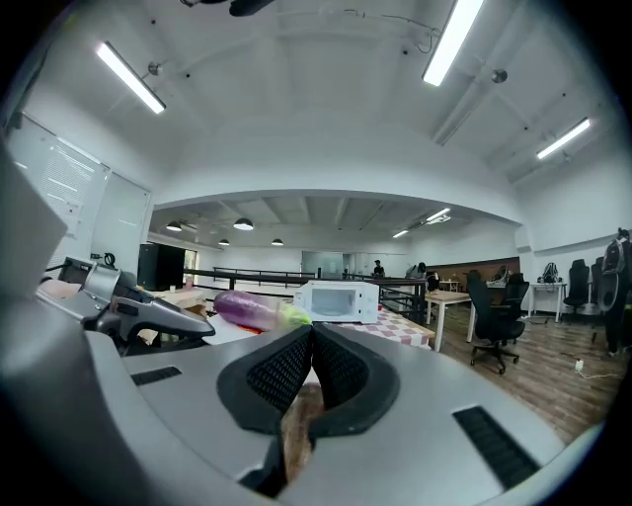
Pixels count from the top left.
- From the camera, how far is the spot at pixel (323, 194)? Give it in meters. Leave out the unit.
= 2.04
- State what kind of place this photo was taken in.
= A large indoor office or lab space
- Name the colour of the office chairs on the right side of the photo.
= Black
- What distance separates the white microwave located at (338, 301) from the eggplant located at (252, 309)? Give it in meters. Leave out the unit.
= 1.05
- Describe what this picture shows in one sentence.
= A wide-angle view past a gripper's dark, textured fingers shows a purple eggplant-like object and a white microwave on a table, in a large room with desks and office chairs.
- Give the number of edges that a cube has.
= 12 edges
